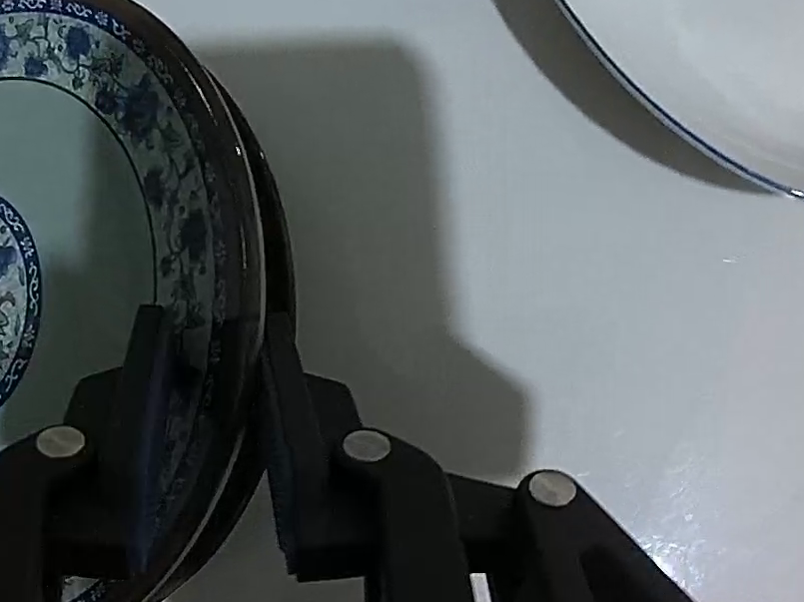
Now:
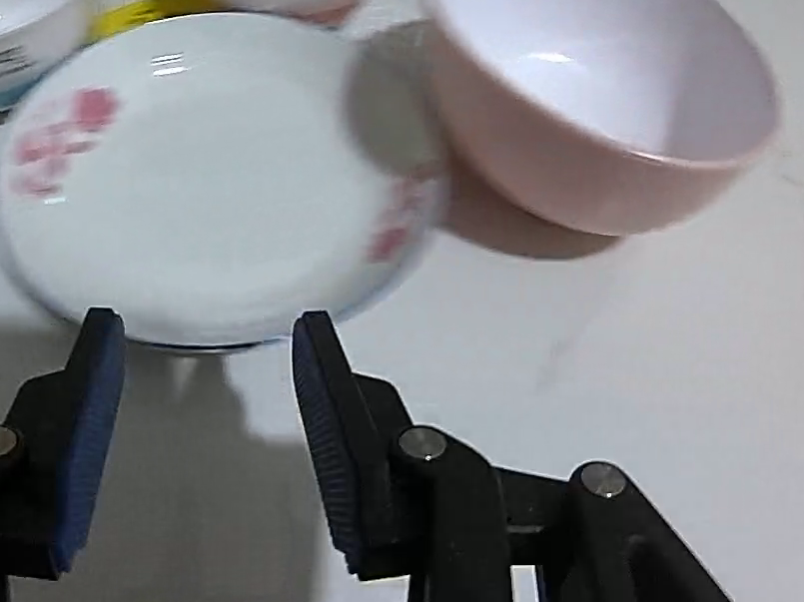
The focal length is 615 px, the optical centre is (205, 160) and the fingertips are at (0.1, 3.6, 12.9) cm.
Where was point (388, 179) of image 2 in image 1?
out of view
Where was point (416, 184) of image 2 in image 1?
out of view
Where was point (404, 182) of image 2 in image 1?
out of view
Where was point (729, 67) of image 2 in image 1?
out of view
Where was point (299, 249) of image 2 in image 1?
out of view
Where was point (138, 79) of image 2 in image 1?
out of view
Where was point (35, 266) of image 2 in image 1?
[614, 56]
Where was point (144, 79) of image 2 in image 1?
out of view
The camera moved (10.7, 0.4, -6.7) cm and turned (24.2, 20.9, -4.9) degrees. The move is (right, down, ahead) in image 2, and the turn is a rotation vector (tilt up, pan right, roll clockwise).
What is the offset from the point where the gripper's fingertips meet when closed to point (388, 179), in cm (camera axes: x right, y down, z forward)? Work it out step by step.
In image 1: out of view, so can't triangulate
Depth by eye ≈ 22.9 cm
Right of the camera ≈ 7.0 cm
Down from the camera ≈ 0.7 cm
Offset = (right, down, depth) − fingertips = (7.0, 0.7, 22.9) − (0.1, 3.6, 12.9) = (6.9, -2.9, 10.0) cm
Between the fingers? no
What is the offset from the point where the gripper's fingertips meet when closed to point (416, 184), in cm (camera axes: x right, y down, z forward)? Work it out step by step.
In image 1: out of view, so can't triangulate
Depth by eye ≈ 21.3 cm
Right of the camera ≈ 7.7 cm
Down from the camera ≈ 0.8 cm
Offset = (right, down, depth) − fingertips = (7.7, 0.8, 21.3) − (0.1, 3.6, 12.9) = (7.6, -2.8, 8.4) cm
Between the fingers? no
